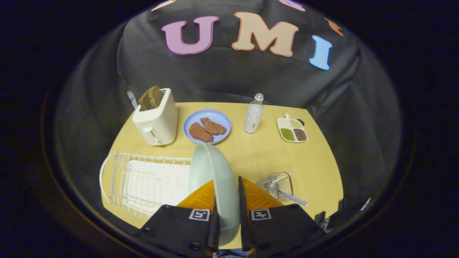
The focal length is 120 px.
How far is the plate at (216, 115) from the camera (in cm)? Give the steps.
Physical span ≈ 20.0 cm
Edges: (183, 126), (231, 126)
Span in pixels = 231 - 183 = 48 px
Distance from the camera = focal length × physical span / span in pixels = 120 × 20.0 / 48 = 50.0 cm
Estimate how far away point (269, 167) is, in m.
0.391
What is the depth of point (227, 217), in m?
0.071
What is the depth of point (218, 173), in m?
0.107
